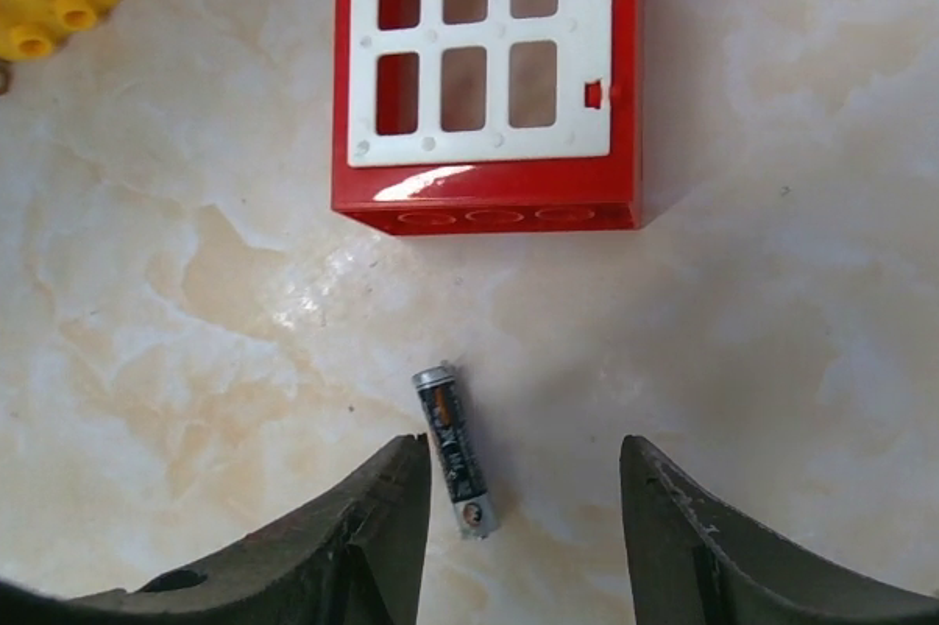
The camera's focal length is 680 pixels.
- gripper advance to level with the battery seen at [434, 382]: 0.8 inches
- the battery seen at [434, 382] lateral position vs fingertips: left 0.8 inches
